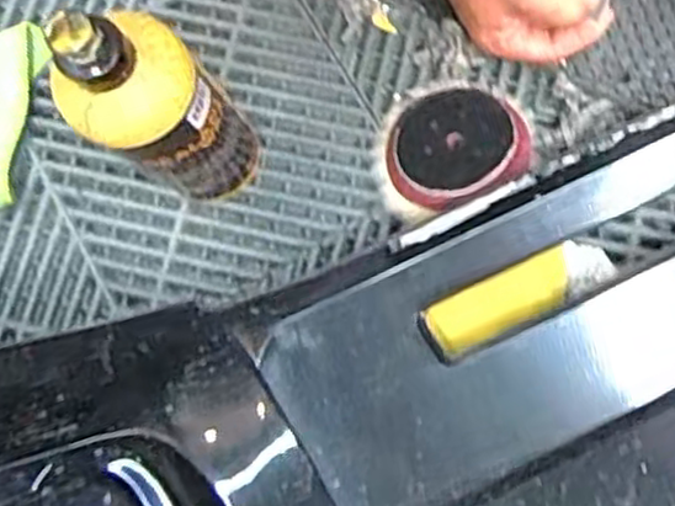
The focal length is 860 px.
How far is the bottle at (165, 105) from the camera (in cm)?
45.5
